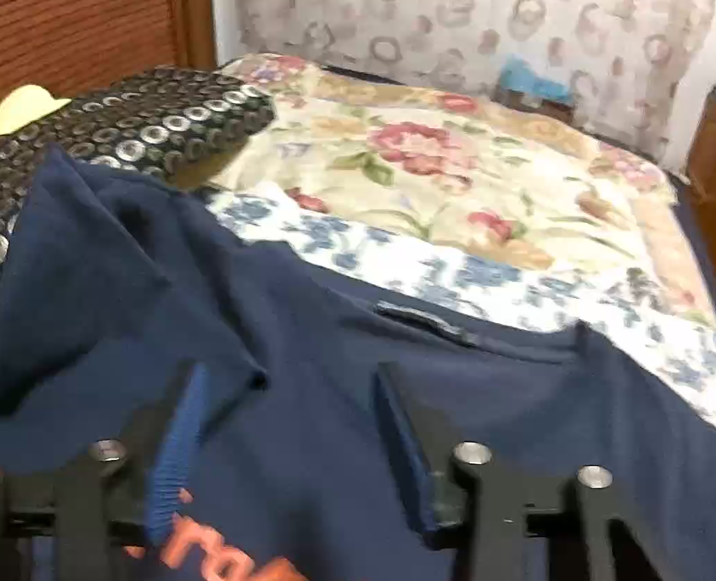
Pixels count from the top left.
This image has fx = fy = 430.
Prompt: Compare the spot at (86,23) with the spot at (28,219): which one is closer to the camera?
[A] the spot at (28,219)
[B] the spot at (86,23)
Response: A

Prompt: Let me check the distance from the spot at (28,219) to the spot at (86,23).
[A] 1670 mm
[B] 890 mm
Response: B

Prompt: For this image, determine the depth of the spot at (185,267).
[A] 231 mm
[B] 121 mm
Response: A

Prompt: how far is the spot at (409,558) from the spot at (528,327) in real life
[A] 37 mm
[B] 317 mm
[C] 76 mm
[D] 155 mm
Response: D

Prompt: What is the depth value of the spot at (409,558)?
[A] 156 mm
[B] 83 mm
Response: A

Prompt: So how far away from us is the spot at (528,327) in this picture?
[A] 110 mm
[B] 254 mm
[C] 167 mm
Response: B

